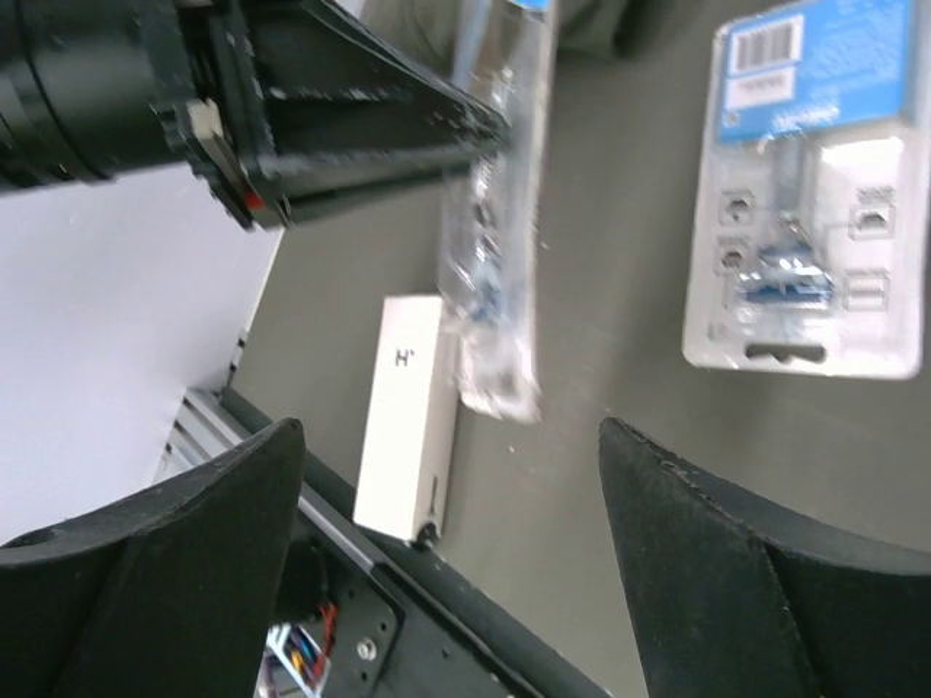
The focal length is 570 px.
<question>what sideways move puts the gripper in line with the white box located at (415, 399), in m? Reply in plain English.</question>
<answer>Measured sideways from the fingers, the position of the white box located at (415, 399) is 0.030 m to the left.</answer>
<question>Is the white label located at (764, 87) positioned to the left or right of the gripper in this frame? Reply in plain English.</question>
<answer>To bring the tool in line with the white label located at (764, 87), nudge it right.</answer>
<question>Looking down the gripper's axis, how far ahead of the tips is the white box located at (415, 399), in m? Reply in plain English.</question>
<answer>Depth-wise, along the approach, the white box located at (415, 399) lies in front of the fingers by 0.146 m.</answer>
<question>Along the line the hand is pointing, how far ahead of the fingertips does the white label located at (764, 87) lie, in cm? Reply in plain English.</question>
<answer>The forward offset of the white label located at (764, 87) from the gripper's fingertips along the gripper's axis is 21.3 cm.</answer>
